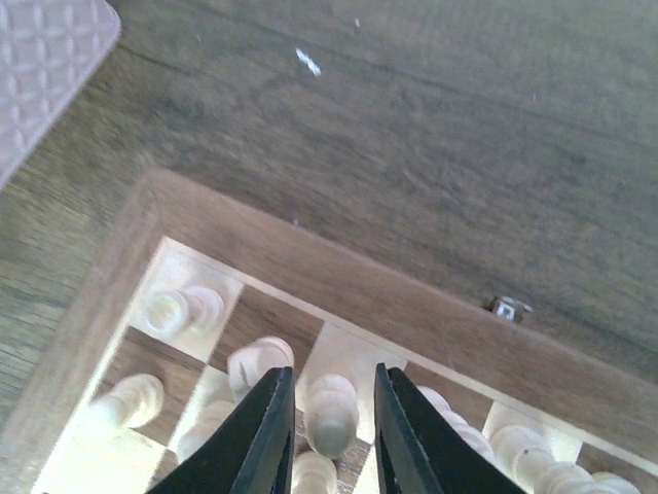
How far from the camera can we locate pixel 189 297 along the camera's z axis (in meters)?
0.115

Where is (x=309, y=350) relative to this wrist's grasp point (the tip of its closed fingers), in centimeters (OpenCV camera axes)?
(-0.7, 0.0, 4.0)

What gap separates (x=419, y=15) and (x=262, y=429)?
0.602 ft

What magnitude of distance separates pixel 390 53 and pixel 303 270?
10.8 centimetres

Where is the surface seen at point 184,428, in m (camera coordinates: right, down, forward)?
(-0.047, 0.061, 0.133)

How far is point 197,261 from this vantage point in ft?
0.463

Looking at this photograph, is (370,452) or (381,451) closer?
(381,451)

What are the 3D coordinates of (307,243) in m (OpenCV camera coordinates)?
(-0.007, -0.001, 0.141)

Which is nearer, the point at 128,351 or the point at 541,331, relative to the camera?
the point at 128,351

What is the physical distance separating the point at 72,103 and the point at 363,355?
0.168 m

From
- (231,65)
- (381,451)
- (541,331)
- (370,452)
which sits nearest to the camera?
(381,451)

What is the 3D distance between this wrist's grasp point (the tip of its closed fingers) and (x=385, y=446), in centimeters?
1.6

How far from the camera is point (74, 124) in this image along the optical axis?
17.7 cm

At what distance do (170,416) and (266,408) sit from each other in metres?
0.079

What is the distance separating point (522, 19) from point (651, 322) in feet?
0.458

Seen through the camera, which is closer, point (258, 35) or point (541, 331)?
point (541, 331)

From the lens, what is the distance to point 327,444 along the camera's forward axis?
0.093m

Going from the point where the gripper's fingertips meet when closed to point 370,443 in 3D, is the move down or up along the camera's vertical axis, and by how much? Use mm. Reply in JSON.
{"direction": "down", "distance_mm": 30}

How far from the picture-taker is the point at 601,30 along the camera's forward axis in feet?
0.577

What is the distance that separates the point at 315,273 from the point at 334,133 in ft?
0.221

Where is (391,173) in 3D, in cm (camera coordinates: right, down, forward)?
(2.7, -3.1, 16.9)

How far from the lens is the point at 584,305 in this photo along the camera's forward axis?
0.521ft

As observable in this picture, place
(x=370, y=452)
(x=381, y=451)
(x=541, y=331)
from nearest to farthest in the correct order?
(x=381, y=451)
(x=370, y=452)
(x=541, y=331)

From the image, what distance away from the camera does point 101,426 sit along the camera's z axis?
0.108 m

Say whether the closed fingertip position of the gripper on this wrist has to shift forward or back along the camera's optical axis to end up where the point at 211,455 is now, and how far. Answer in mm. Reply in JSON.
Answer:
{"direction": "back", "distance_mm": 37}

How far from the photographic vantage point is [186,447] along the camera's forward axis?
0.119m

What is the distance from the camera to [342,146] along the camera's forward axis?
0.563 feet
